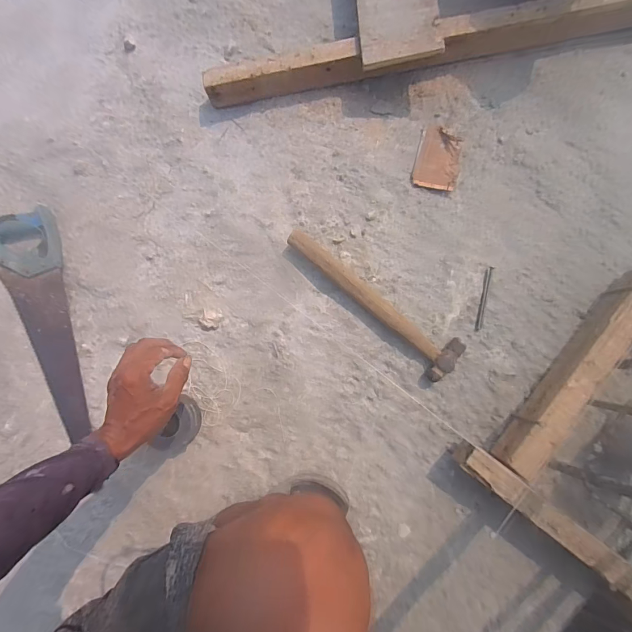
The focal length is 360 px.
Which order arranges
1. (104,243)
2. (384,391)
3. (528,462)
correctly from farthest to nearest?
(104,243) → (384,391) → (528,462)

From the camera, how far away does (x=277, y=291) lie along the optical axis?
634 millimetres

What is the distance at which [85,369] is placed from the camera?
0.66 meters

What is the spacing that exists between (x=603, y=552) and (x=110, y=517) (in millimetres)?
758

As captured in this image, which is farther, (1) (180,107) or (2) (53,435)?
(1) (180,107)

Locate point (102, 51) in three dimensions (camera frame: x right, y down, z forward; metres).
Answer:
(-0.449, -0.556, 0.756)

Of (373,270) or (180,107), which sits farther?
(180,107)

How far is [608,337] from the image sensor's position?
50.9 cm

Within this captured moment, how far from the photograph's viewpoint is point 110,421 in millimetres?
424

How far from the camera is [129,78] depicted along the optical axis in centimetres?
74.3

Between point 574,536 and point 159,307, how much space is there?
72.8 cm

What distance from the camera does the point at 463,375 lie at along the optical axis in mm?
589

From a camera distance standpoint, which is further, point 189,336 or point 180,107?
point 180,107

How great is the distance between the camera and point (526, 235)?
2.011 feet

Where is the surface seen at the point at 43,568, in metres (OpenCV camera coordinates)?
(-0.475, 0.441, 0.627)

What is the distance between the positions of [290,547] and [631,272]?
0.67 m

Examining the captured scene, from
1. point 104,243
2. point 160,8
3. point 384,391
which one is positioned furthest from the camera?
point 160,8

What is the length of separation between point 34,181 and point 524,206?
93.0 cm

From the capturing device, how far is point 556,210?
620 millimetres

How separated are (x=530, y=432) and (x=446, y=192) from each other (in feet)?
1.35

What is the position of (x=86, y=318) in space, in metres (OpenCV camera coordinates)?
(-0.426, 0.005, 0.667)

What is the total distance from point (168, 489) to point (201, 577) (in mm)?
450

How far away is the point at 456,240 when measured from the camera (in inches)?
24.65
